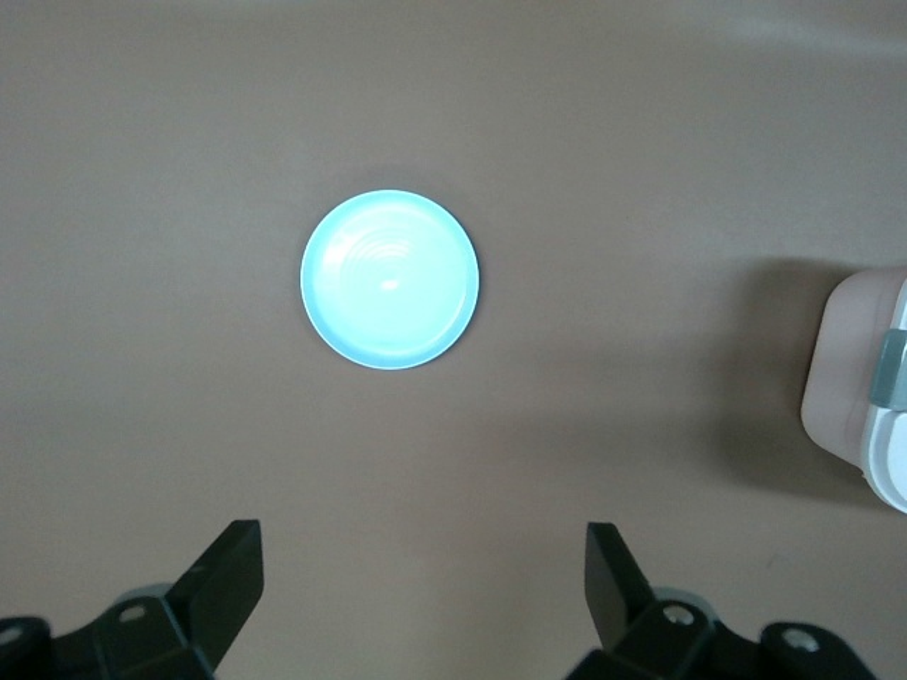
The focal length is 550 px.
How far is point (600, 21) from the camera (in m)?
0.56
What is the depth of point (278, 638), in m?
0.64
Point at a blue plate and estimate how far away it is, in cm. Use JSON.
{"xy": [389, 275], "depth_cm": 58.2}
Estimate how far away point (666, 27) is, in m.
0.56
